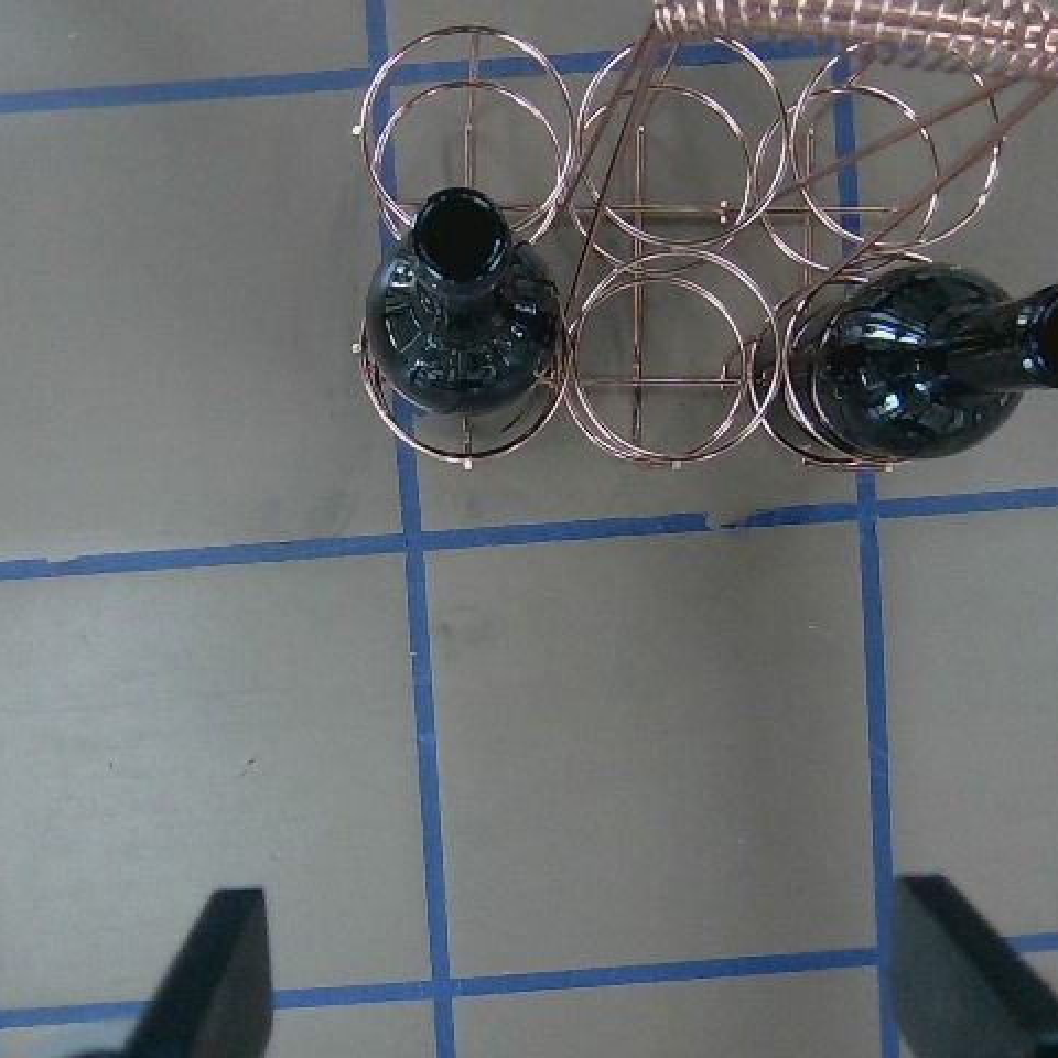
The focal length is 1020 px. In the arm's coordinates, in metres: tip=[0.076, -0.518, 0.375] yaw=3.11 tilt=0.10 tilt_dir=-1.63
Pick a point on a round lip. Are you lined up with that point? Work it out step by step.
Round lip: pixel (470, 199)
Going straight down, the gripper lands at: (521, 647)
Error right in the image ≈ -0.016 m
Error up in the image ≈ 0.149 m
Image right, in the arm's axes = (cos(yaw), sin(yaw)) = (cos(3.11), sin(3.11)) = (-1.000, 0.032)
Image up, in the arm's axes = (-sin(yaw), cos(yaw)) = (-0.032, -1.000)
Move = error right · image right + error up · image up = -0.016 · (-1.000, 0.032) + 0.149 · (-0.032, -1.000) = (0.011, -0.150) m
New position = tip + move = (0.076, -0.518) + (0.011, -0.150) = (0.087, -0.668) m
Distance to move = √(0.011² + (-0.150)²) = 0.150 m
Lined up (within 0.02 m)? 0.150 ≥ 0.02, so no
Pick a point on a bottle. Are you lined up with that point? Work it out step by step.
Bottle: pixel (463, 303)
Going straight down, the gripper lands at: (521, 647)
Error right in the image ≈ -0.019 m
Error up in the image ≈ 0.126 m
Image right, in the arm's axes = (cos(yaw), sin(yaw)) = (cos(3.11), sin(3.11)) = (-1.000, 0.032)
Image up, in the arm's axes = (-sin(yaw), cos(yaw)) = (-0.032, -1.000)
Move = error right · image right + error up · image up = -0.019 · (-1.000, 0.032) + 0.126 · (-0.032, -1.000) = (0.015, -0.127) m
New position = tip + move = (0.076, -0.518) + (0.015, -0.127) = (0.091, -0.645) m
Distance to move = √(0.015² + (-0.127)²) = 0.128 m
Lined up (within 0.02 m)? 0.128 ≥ 0.02, so no
